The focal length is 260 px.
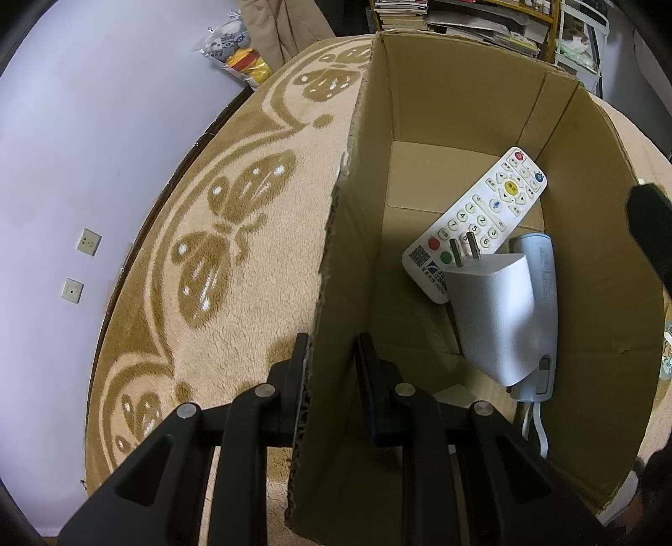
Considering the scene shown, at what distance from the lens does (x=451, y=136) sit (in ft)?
0.569

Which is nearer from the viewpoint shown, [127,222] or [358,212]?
[358,212]

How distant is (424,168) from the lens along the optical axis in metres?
0.185

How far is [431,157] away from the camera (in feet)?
0.611

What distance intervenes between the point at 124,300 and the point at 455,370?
372mm

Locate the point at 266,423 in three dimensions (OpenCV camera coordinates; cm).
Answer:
(-2.0, 4.5, 6.7)

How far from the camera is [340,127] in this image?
0.235 metres

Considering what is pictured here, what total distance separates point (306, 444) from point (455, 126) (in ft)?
0.712

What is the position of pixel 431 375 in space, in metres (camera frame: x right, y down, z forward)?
(0.062, 0.063, 0.146)

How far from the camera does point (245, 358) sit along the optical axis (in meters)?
0.183

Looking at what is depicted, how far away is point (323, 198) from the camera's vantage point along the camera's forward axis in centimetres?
21.0

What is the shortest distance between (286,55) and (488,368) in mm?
1103

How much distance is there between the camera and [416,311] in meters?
0.159

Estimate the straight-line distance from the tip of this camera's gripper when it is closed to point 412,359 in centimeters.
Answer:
5.8

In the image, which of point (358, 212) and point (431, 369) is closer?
point (358, 212)

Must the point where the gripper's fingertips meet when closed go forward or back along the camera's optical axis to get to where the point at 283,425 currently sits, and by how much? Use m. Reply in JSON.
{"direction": "back", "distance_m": 0.063}

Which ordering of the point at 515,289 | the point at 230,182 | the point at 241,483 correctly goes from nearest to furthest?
1. the point at 241,483
2. the point at 515,289
3. the point at 230,182

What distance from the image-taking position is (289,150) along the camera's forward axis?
0.244 meters

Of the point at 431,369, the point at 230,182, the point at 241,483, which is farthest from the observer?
the point at 230,182

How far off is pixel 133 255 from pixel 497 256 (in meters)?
1.151

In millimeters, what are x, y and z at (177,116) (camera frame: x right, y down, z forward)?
(-605, -615, 738)

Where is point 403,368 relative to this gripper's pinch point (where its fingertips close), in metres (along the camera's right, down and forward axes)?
(0.044, 0.024, 0.021)

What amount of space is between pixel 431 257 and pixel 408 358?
6.4 centimetres

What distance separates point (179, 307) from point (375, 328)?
0.618 ft

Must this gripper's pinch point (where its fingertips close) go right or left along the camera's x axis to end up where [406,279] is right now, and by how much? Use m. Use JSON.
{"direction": "right", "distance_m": 0.049}

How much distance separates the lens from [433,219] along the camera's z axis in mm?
173

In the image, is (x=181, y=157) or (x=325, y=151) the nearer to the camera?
(x=325, y=151)
